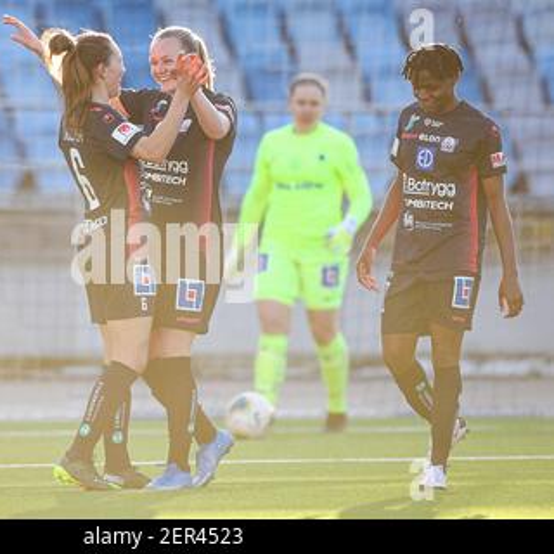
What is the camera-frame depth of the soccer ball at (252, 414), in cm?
914.8
